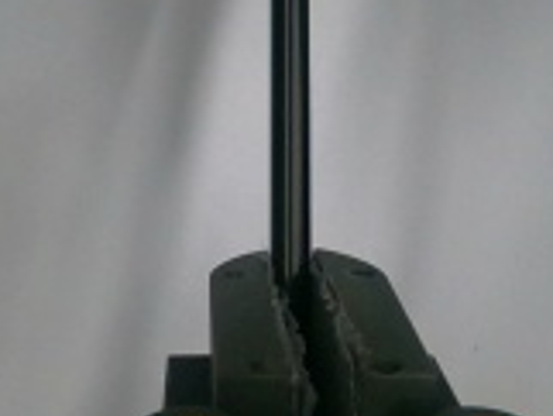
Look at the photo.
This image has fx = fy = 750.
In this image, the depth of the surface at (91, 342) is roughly 6.6 inches.
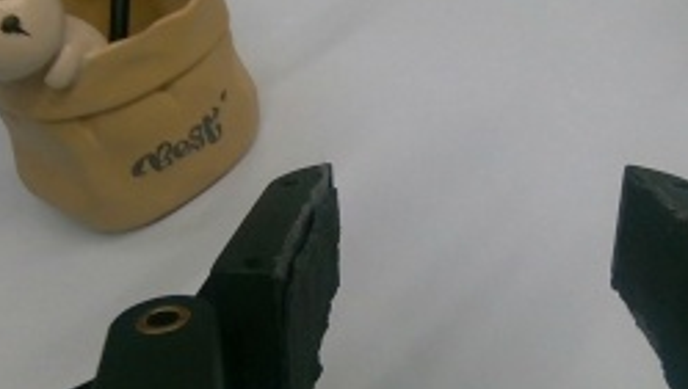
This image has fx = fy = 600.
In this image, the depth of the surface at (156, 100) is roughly 7.5 inches.
